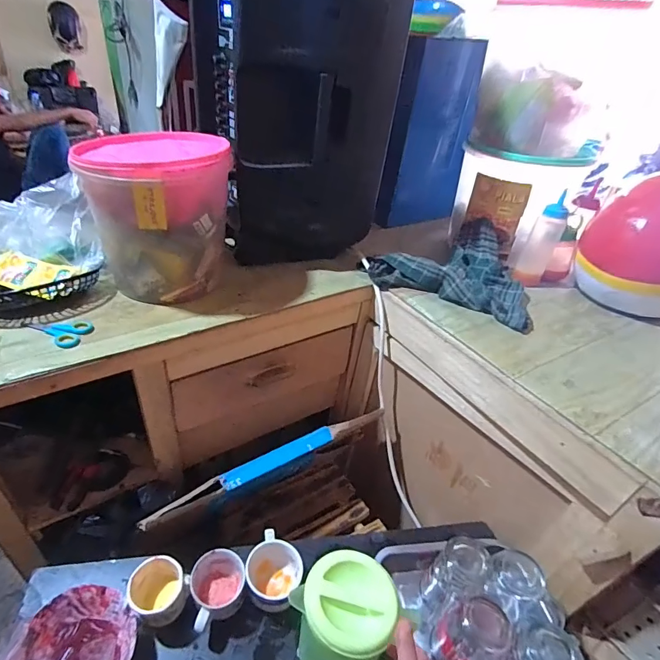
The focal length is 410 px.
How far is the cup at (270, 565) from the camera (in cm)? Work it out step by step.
Edges: (271, 528), (271, 613)
Actual size: about 13.4 cm
Size in pixels = 613 - 528 = 85 px
Depth = focal length * actual size / size in pixels = 410 * 13.4 / 85 = 64.6 cm
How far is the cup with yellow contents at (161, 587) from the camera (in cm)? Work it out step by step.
Edges: (157, 555), (157, 627)
Actual size: about 10.9 cm
Size in pixels = 627 - 555 = 72 px
Depth = focal length * actual size / size in pixels = 410 * 10.9 / 72 = 62.1 cm
